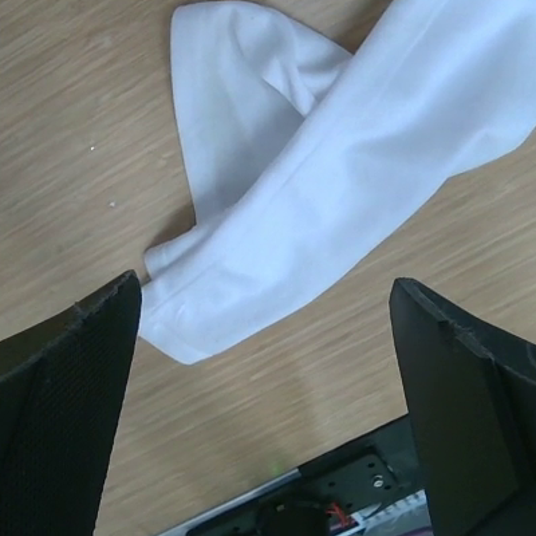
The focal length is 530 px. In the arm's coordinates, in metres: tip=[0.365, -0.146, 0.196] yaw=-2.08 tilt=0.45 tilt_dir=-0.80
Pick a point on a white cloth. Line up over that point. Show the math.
White cloth: pixel (316, 145)
Where the gripper would land: (229, 118)
Gap right in the picture ≈ 0.045 m
Gap up in the picture ≈ -0.006 m
Picture right, in the arm's axes = (cos(yaw), sin(yaw)) = (cos(-2.08), sin(-2.08)) = (-0.487, -0.873)
Picture up, in the arm's axes = (-sin(yaw), cos(yaw)) = (0.873, -0.487)
Move = gap right × picture right + gap up × picture up = 0.045 × (-0.487, -0.873) + (-0.006) × (0.873, -0.487) = (-0.027, -0.036) m
New position = tip + move = (0.365, -0.146) + (-0.027, -0.036) = (0.338, -0.182) m
Length of the move = √((-0.027)² + (-0.036)²) = 0.045 m
Lined up to begin with (within 0.02 m)? 0.045 ≥ 0.02, so no
